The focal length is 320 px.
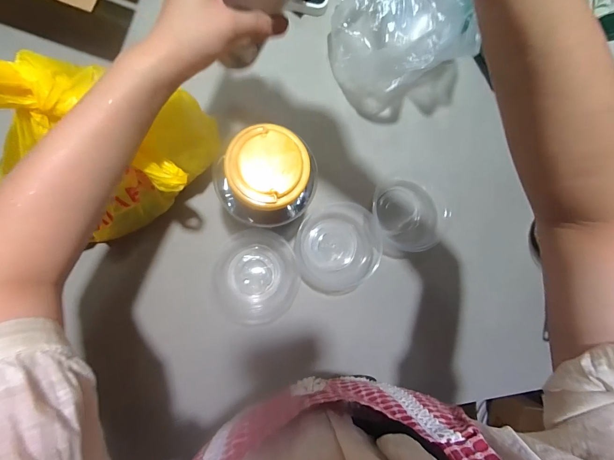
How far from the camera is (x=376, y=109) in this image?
0.57 m

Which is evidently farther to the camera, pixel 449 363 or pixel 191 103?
pixel 449 363

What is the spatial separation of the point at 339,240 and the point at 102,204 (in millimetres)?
362

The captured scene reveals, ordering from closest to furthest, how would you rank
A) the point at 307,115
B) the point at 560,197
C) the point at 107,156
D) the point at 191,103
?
the point at 560,197
the point at 107,156
the point at 191,103
the point at 307,115

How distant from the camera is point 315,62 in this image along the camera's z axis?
2.028ft

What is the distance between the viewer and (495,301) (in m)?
0.58

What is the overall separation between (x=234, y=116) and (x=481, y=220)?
1.543 feet

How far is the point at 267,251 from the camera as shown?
528 millimetres

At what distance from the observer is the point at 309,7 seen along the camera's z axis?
550 millimetres

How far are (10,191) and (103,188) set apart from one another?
0.06 m

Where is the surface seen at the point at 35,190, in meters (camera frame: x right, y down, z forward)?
(-0.208, -0.031, 0.242)

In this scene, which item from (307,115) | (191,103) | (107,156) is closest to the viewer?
(107,156)

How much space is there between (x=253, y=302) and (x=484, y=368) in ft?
1.49

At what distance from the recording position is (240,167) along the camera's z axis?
0.35m

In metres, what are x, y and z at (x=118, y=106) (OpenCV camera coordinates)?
(-0.160, -0.104, 0.267)

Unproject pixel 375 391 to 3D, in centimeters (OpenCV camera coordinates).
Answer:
(6.6, 15.5, 30.3)

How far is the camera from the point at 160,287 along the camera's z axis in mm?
505

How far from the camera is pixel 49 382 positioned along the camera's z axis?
0.19 meters

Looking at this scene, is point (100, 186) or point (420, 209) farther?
point (420, 209)

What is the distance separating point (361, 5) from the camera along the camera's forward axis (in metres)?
0.48

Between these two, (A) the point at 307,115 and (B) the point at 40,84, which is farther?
(A) the point at 307,115

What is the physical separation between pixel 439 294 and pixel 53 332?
55.0cm

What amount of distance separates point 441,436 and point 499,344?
1.433 ft
